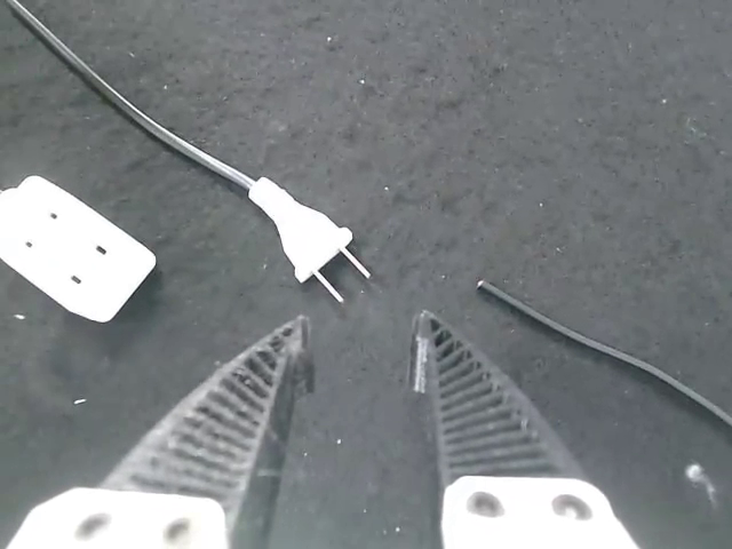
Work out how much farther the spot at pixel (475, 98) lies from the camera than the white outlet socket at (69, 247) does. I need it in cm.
Something like 3.2 cm.
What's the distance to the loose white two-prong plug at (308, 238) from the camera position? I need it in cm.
18.2 cm or so.
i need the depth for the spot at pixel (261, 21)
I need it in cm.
It's roughly 21.1 cm from the lens.
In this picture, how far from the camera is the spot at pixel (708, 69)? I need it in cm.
Maybe 21.0 cm.
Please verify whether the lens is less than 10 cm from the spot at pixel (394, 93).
no
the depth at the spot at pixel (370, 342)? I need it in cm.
The camera is 18.3 cm from the spot at pixel (370, 342).
